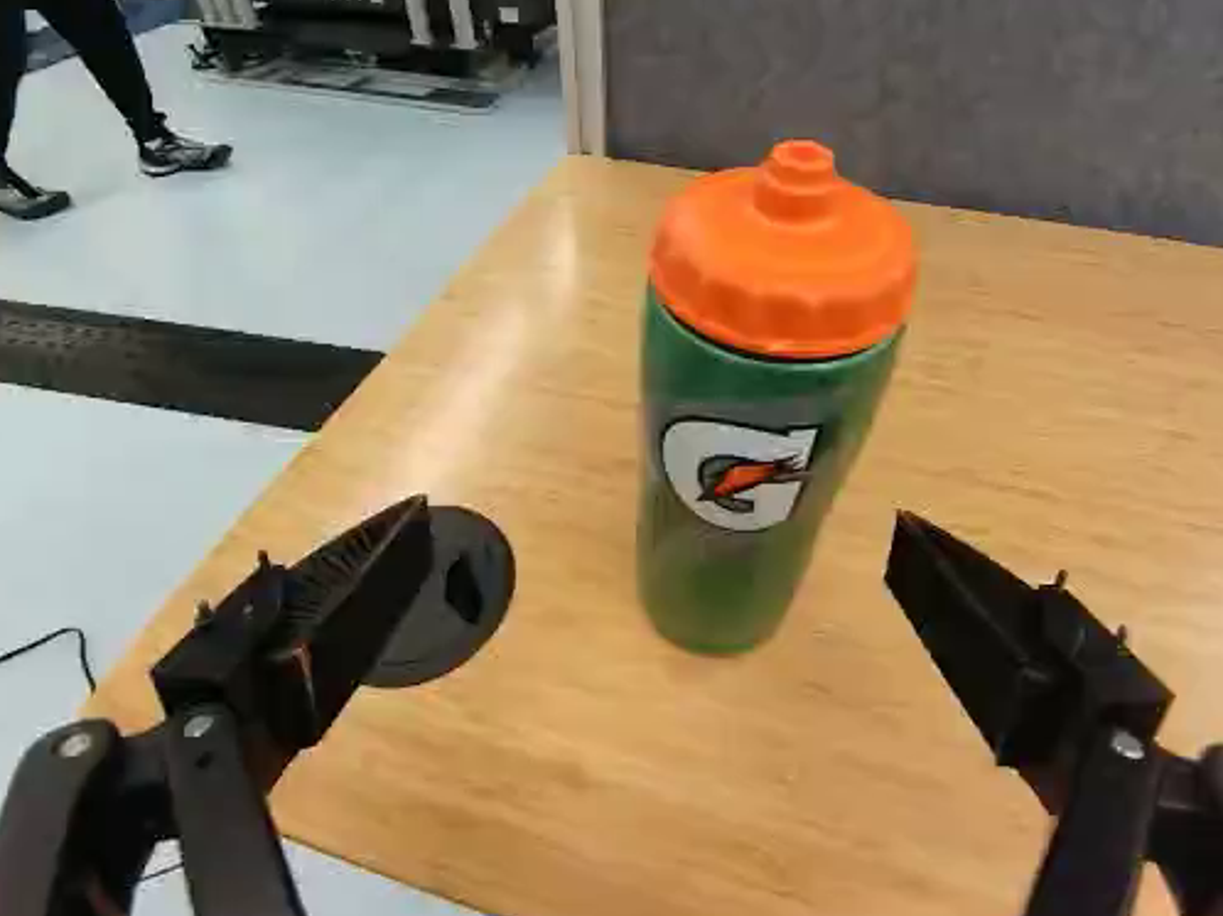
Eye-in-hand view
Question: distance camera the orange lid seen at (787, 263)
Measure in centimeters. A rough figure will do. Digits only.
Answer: 13

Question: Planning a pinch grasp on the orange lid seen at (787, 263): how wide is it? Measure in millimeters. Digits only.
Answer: 65

